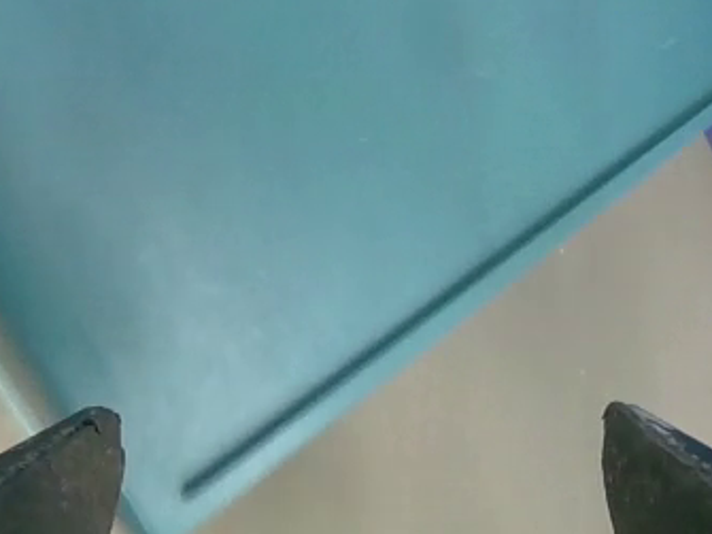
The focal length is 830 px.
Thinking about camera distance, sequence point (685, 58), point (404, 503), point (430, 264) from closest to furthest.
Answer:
point (430, 264), point (685, 58), point (404, 503)

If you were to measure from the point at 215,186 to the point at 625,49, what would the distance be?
0.170m

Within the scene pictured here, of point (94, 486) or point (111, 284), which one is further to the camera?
point (111, 284)

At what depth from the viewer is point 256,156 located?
21.9 centimetres

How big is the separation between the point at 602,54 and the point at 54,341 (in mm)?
209

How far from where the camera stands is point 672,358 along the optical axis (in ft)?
2.000

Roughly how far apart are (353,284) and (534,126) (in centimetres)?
8.8

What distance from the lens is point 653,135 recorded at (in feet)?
1.037

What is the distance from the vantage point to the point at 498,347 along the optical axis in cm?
50.2

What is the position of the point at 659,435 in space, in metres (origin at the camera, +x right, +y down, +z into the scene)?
(0.046, 0.025, 0.123)

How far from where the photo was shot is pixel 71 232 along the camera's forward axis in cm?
19.0

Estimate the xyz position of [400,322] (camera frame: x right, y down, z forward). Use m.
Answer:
(0.014, 0.017, 0.251)

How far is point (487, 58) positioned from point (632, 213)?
0.337 metres

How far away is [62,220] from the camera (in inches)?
7.44

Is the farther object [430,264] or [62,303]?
[430,264]

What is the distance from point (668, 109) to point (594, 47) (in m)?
0.048

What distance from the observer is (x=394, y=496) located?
1.523 feet

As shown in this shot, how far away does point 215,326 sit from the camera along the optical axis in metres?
0.214

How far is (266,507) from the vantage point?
41.6 centimetres

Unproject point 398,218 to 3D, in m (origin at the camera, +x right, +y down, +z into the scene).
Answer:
(0.013, -0.014, 0.248)

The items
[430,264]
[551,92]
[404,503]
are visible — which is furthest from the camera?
[404,503]

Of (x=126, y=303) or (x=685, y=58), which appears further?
(x=685, y=58)

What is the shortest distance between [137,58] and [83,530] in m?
0.115
